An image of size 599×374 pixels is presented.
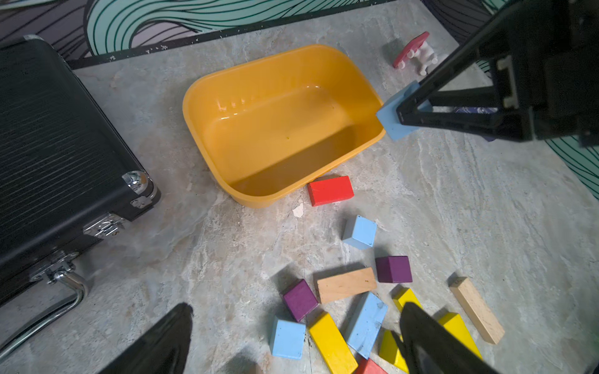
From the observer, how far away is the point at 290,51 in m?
0.290

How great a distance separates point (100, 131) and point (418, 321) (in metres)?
0.289

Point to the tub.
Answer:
(187, 107)

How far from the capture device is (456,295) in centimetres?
28.9

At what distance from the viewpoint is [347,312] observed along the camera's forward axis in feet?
0.845

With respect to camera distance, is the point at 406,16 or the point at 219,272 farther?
the point at 406,16

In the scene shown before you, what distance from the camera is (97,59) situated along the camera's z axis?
0.314 m

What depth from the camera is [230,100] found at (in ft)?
0.953

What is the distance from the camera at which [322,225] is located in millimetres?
287

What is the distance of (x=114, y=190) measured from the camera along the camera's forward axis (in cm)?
19.1

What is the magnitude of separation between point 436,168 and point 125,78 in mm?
504

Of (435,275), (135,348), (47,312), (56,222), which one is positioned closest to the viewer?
(135,348)

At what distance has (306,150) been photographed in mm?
317

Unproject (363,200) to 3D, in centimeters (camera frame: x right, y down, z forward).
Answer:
(10.1, 1.4, 31.2)

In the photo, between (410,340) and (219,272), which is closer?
(410,340)

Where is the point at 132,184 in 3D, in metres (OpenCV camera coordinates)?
(-0.153, -0.005, 0.196)

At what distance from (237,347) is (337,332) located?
11.0 cm

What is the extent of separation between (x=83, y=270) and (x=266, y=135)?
0.253 metres
